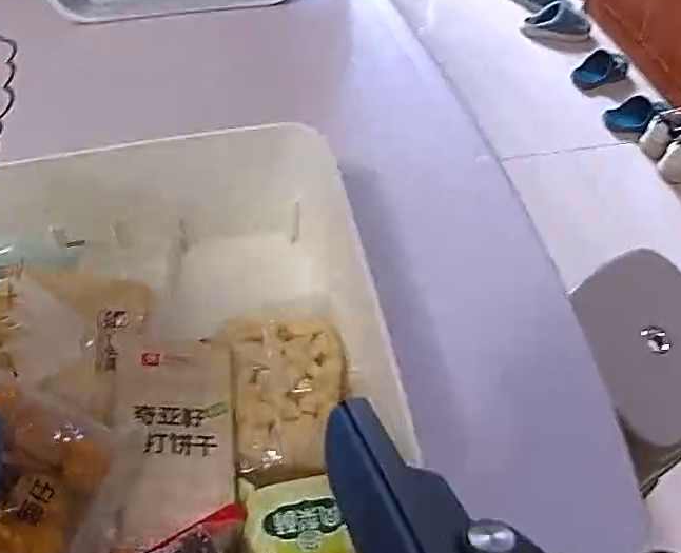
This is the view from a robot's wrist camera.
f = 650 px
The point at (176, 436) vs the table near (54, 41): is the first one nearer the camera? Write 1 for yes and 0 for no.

1

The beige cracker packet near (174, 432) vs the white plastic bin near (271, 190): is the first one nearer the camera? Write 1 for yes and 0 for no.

1

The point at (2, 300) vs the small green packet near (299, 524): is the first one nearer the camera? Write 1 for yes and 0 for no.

0

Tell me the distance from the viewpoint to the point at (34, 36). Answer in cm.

Looks like 52.7 cm.

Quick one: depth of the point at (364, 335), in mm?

294 mm.

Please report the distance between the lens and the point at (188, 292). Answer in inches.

I'd estimate 14.6 in.

